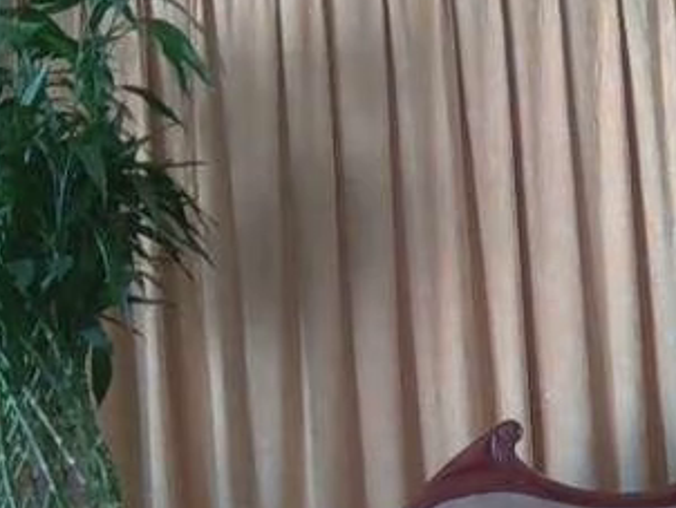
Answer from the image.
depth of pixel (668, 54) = 100.3 inches
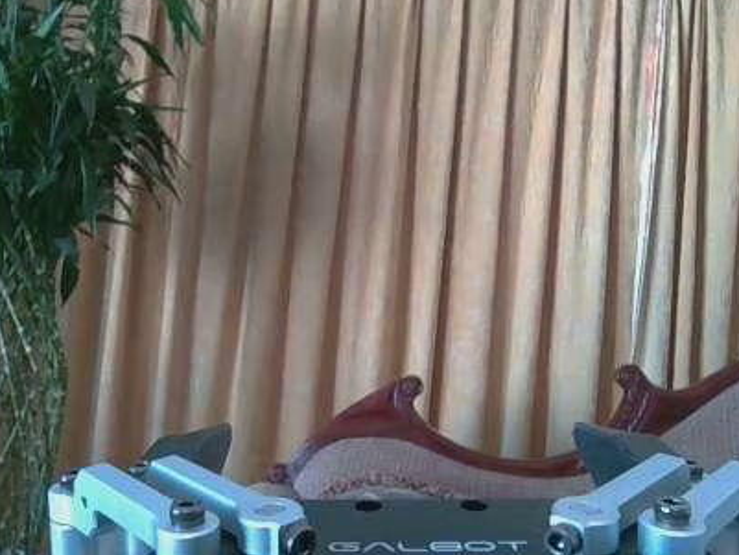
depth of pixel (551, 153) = 95.7 inches
